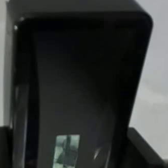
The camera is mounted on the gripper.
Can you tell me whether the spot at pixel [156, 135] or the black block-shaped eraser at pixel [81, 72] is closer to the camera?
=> That would be the black block-shaped eraser at pixel [81, 72].
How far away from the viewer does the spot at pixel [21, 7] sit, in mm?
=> Approximately 124 millimeters.
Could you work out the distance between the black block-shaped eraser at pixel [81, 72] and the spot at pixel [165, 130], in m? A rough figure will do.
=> Somewhere around 0.33 meters.
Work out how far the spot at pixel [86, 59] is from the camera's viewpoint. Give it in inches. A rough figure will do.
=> Maybe 5 inches.
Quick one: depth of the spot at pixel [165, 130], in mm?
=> Its depth is about 450 millimeters.
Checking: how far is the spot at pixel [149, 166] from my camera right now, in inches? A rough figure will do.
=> I'd estimate 5 inches.
